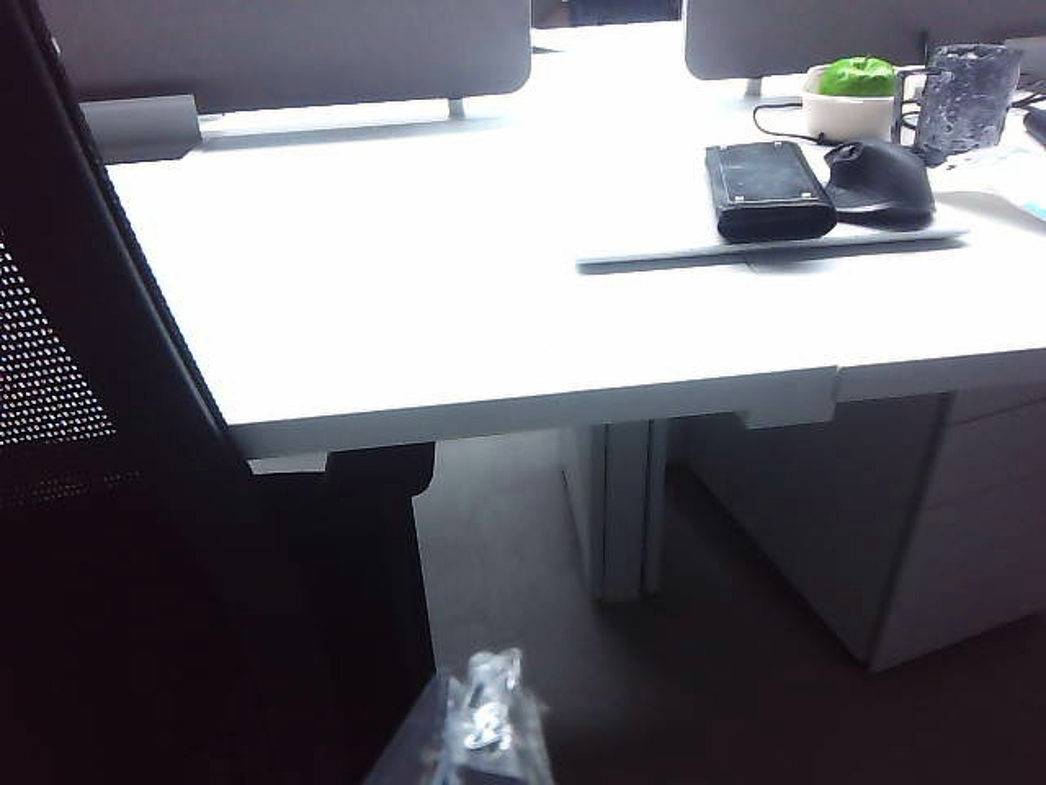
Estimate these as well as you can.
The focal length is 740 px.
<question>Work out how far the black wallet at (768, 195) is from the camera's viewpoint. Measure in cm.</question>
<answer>57.0</answer>
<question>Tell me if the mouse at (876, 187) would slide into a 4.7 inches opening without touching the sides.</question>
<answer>yes</answer>
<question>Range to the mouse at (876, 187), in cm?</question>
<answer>59.1</answer>
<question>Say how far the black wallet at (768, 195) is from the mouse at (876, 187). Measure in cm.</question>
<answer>9.4</answer>
